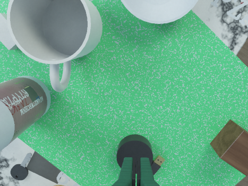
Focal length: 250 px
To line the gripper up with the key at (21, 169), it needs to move 175 mm to the left.
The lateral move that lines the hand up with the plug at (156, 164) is 29 mm to the right.
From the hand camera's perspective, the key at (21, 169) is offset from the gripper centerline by 109 mm down.
